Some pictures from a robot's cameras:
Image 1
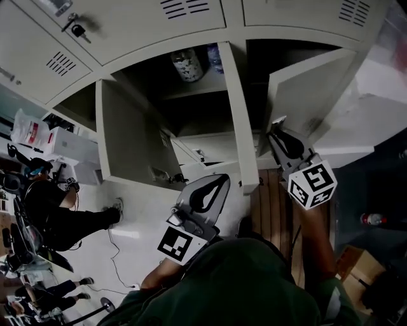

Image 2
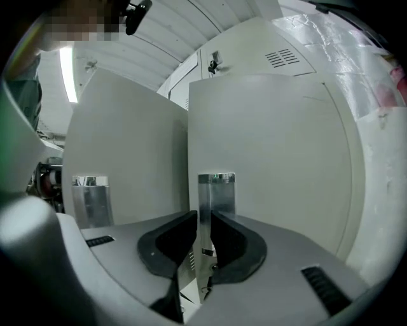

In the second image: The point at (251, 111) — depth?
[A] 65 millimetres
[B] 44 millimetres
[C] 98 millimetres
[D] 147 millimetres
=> [C] 98 millimetres
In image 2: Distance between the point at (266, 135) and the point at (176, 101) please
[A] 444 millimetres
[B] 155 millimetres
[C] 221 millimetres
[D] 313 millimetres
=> [A] 444 millimetres
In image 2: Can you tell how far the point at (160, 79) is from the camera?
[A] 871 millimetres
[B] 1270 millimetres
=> [B] 1270 millimetres
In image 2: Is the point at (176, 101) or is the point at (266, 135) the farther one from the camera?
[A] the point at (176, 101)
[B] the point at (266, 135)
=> [A] the point at (176, 101)
